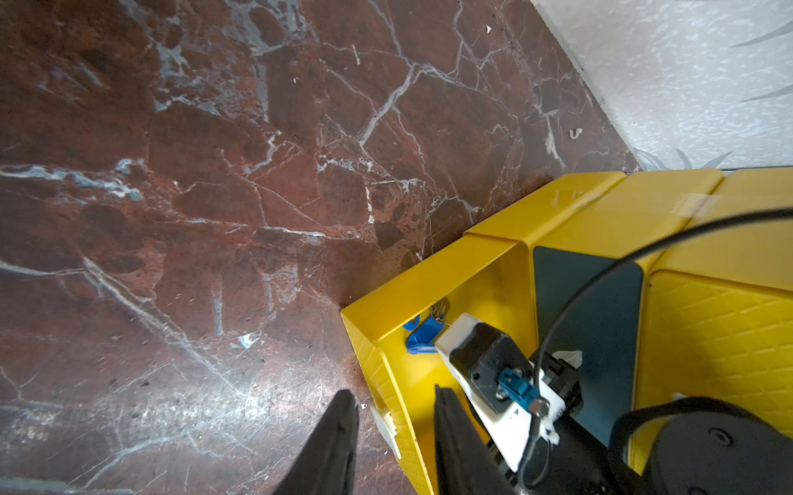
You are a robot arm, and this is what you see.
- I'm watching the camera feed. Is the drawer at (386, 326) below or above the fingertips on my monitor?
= above
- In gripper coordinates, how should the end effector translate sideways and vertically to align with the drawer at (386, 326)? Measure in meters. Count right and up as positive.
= [-0.005, -0.039]
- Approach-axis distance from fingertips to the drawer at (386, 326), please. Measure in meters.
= 0.080
